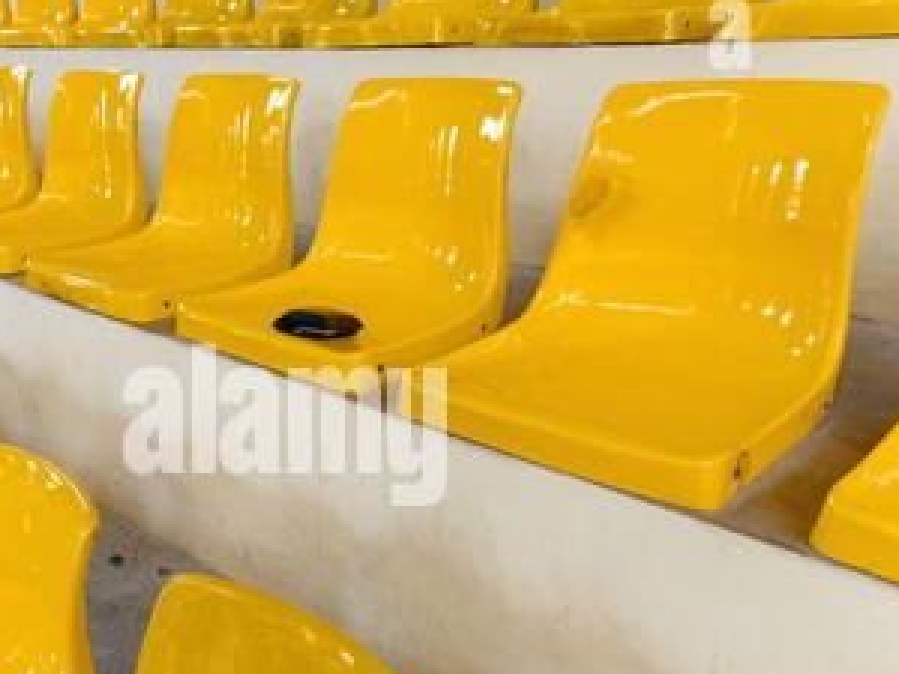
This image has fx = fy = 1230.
The Euclidean distance from the yellow seat base seen at (600, 28) to the yellow stadium seat seen at (684, 292) measures 0.55m.
As far as I can tell, the yellow seat base seen at (600, 28) is 1.83m from the camera.
The depth of the yellow stadium seat seen at (684, 292) is 1.49m.
The spot at pixel (732, 651) has a depth from the camera of 1.24m.
The camera sees the spot at pixel (567, 516) at a depth of 1.33m.
The 3D distance between the spot at pixel (567, 516) and the spot at pixel (370, 363) comes to 0.32m.
